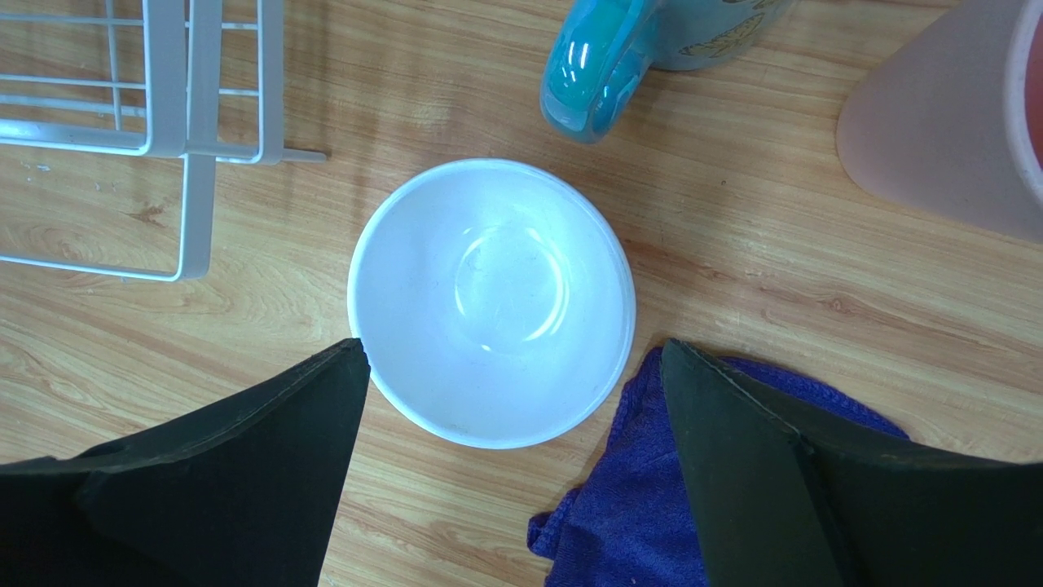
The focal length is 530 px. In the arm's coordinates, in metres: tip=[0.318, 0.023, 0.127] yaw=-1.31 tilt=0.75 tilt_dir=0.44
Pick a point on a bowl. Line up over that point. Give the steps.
Bowl: pixel (494, 312)
Spot straight below the gripper: (552, 297)
Offset right in the image ≈ -0.028 m
Offset up in the image ≈ -0.008 m
Image right, in the arm's axes = (cos(yaw), sin(yaw)) = (cos(-1.31), sin(-1.31)) = (0.258, -0.966)
Image up, in the arm's axes = (-sin(yaw), cos(yaw)) = (0.966, 0.258)
Move = offset right · image right + offset up · image up = -0.028 · (0.258, -0.966) + (-0.008) · (0.966, 0.258) = (-0.015, 0.025) m
New position = tip + move = (0.318, 0.023) + (-0.015, 0.025) = (0.303, 0.048) m
Length of the move = √((-0.015)² + 0.025²) = 0.029 m
Lined up before moving (within 0.02 m)? 0.029 ≥ 0.02, so no
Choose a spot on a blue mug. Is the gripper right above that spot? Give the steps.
Blue mug: pixel (624, 35)
Spot straight below the gripper: (552, 297)
Offset right in the image ≈ 0.030 m
Offset up in the image ≈ 0.085 m
Image right, in the arm's axes = (cos(yaw), sin(yaw)) = (cos(-1.31), sin(-1.31)) = (0.258, -0.966)
Image up, in the arm's axes = (-sin(yaw), cos(yaw)) = (0.966, 0.258)
Move = offset right · image right + offset up · image up = 0.030 · (0.258, -0.966) + 0.085 · (0.966, 0.258) = (0.090, -0.007) m
New position = tip + move = (0.318, 0.023) + (0.090, -0.007) = (0.408, 0.016) m
Length of the move = √(0.090² + (-0.007)²) = 0.090 m
Lined up (within 0.02 m)? 0.090 ≥ 0.02, so no
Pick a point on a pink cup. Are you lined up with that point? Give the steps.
Pink cup: pixel (939, 129)
Spot straight below the gripper: (552, 297)
Offset right in the image ≈ 0.109 m
Offset up in the image ≈ 0.059 m
Image right, in the arm's axes = (cos(yaw), sin(yaw)) = (cos(-1.31), sin(-1.31)) = (0.258, -0.966)
Image up, in the arm's axes = (-sin(yaw), cos(yaw)) = (0.966, 0.258)
Move = offset right · image right + offset up · image up = 0.109 · (0.258, -0.966) + 0.059 · (0.966, 0.258) = (0.085, -0.090) m
New position = tip + move = (0.318, 0.023) + (0.085, -0.090) = (0.403, -0.067) m
Length of the move = √(0.085² + (-0.090)²) = 0.124 m
Lined up (within 0.02 m)? 0.124 ≥ 0.02, so no
